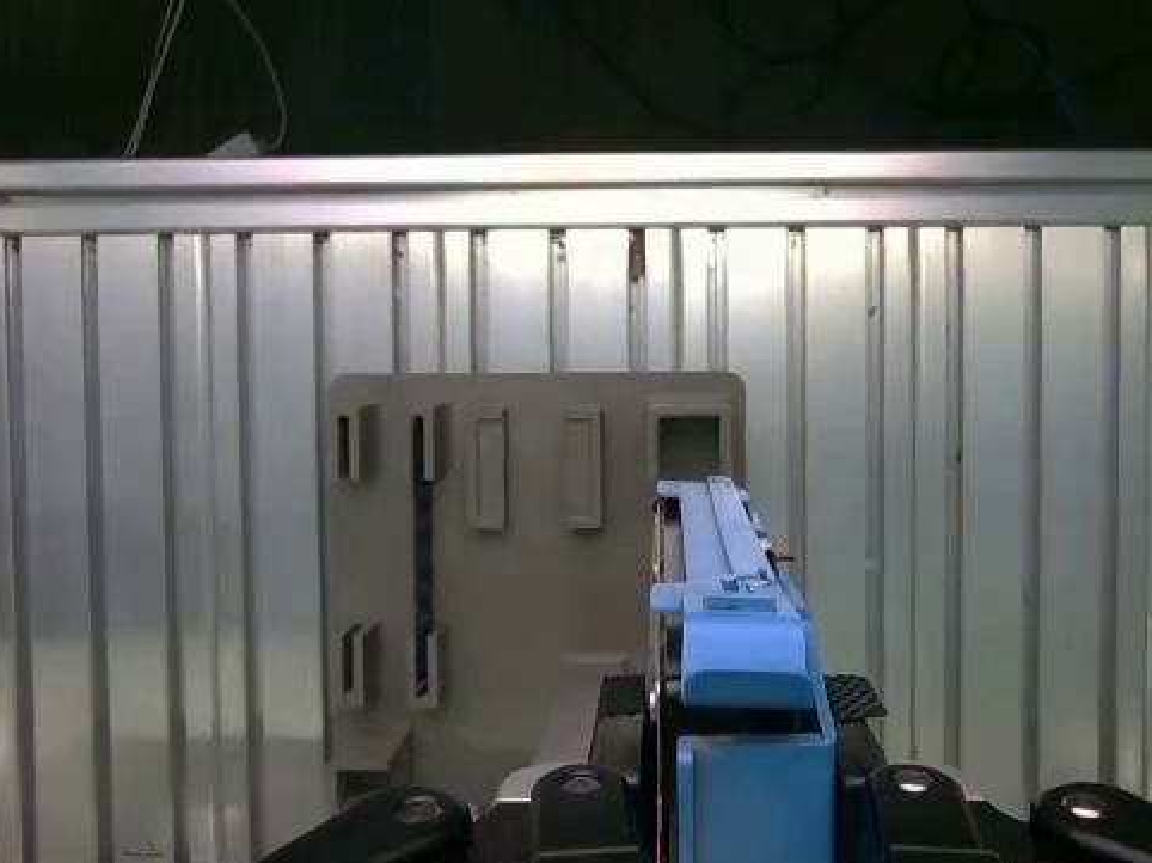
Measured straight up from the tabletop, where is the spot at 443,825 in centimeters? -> 38
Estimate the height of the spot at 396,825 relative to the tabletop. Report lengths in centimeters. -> 38
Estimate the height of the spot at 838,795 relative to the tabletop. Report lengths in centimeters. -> 35
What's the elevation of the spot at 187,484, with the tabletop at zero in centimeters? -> 0
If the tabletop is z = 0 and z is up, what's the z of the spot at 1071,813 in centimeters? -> 37
